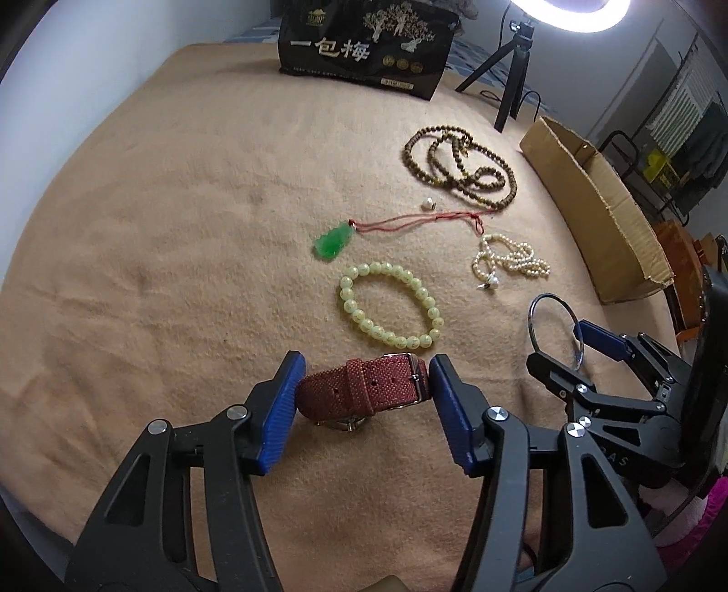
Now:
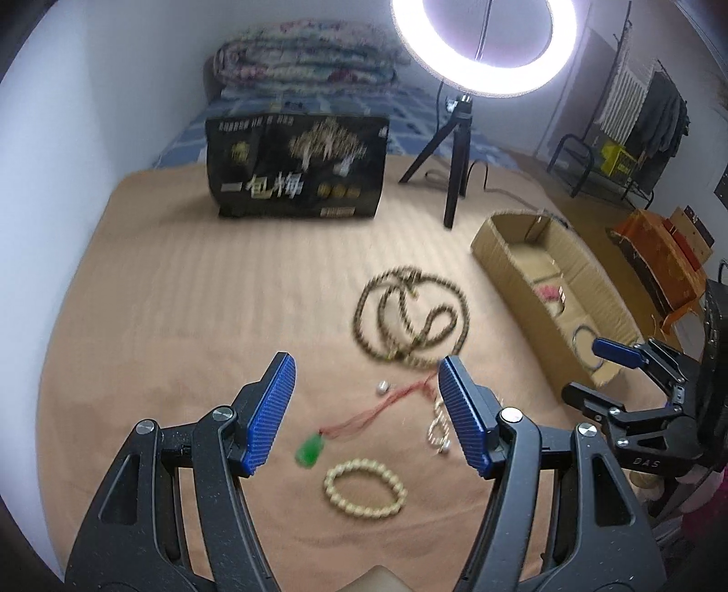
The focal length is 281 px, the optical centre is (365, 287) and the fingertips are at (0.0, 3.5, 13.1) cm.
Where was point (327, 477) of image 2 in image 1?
[347, 276]
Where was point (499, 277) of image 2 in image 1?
[546, 167]
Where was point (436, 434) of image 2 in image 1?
[482, 267]
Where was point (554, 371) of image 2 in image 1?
[594, 263]
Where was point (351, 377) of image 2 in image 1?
[394, 186]
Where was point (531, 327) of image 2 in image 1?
[576, 215]
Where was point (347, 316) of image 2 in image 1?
[398, 146]
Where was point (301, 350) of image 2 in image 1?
[345, 155]
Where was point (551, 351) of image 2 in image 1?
[596, 238]
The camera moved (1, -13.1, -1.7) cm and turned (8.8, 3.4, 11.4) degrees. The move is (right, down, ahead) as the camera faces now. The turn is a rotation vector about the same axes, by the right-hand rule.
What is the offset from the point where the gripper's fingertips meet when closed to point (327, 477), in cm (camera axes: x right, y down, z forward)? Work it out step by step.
Match in image 1: (347, 276)
Lens distortion: too large to triangulate
Estimated depth ≈ 18.6 cm
Right of the camera ≈ -3.0 cm
Down from the camera ≈ 15.3 cm
Offset = (right, down, depth) - fingertips = (-3.0, 15.3, 18.6) - (0.0, 3.5, 13.1) = (-3.0, 11.8, 5.5) cm
Is that point where the fingertips would close? no
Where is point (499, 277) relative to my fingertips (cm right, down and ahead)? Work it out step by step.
Match in image 1: (546, 167)
Lens distortion: too large to triangulate
Estimated depth ≈ 32.4 cm
Right of the camera ≈ 16.9 cm
Down from the camera ≈ -1.2 cm
Offset = (right, down, depth) - fingertips = (16.9, -1.2, 32.4) - (0.0, 3.5, 13.1) = (16.9, -4.7, 19.3) cm
Is that point where the fingertips would close? no
